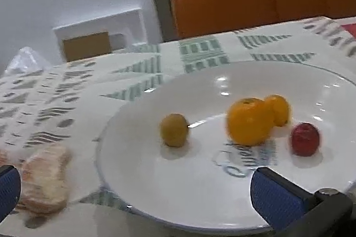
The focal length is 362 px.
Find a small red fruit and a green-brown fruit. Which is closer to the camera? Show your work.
Small red fruit: pixel (304, 140), depth ~ 23.3 cm
Green-brown fruit: pixel (174, 130), depth ~ 28.8 cm
Comparison: 23.3 < 28.8
Closer to the camera: small red fruit
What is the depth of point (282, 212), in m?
0.104
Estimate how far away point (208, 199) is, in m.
0.229
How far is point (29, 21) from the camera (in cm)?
182.7
